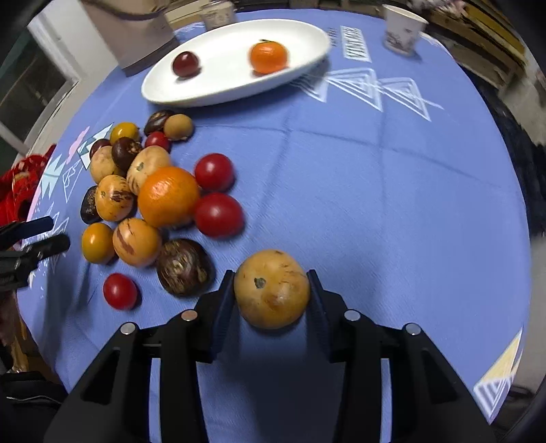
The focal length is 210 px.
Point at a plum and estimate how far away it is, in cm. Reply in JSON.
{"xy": [185, 64], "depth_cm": 20.0}
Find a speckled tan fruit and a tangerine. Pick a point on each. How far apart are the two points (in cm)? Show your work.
Speckled tan fruit: pixel (272, 289), depth ≈ 9.7 cm
Tangerine: pixel (268, 56), depth ≈ 17.0 cm
Gap across the image ≈ 20.9 cm
Depth gap = 17.0 - 9.7 = 7.3 cm
Total distance = sqrt(gap across the image^2 + depth gap^2) = sqrt(20.9^2 + 7.3^2) = 22.1 cm
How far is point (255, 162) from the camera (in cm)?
16.4
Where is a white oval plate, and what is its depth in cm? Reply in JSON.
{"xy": [218, 91], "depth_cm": 15.3}
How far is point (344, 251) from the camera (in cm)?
13.2
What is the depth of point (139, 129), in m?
0.211
